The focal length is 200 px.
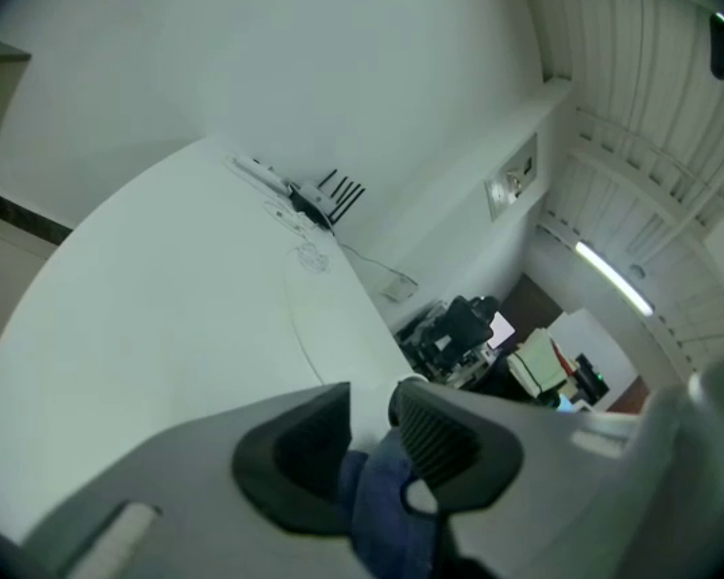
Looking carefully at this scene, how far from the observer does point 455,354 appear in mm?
1754

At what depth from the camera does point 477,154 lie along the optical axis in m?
0.980

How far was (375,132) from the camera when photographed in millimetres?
793

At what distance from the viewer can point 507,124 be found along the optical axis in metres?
0.892

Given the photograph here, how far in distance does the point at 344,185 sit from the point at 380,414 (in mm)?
938

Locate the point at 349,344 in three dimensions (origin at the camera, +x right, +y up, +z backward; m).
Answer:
(-0.022, -0.098, -0.358)

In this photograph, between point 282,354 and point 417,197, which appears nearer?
point 282,354

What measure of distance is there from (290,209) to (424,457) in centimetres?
70.0

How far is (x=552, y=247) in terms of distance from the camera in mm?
2435

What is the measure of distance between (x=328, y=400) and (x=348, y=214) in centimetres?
105.9

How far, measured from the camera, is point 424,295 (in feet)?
5.442

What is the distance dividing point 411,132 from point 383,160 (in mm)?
211

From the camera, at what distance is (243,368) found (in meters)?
0.181

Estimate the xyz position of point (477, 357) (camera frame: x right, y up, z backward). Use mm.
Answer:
(1172, -698, -1844)

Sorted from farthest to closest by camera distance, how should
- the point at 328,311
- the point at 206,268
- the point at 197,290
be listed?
the point at 328,311
the point at 206,268
the point at 197,290

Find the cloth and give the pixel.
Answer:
(384,509)

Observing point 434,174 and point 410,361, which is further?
point 410,361

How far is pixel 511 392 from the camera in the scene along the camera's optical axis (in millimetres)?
990
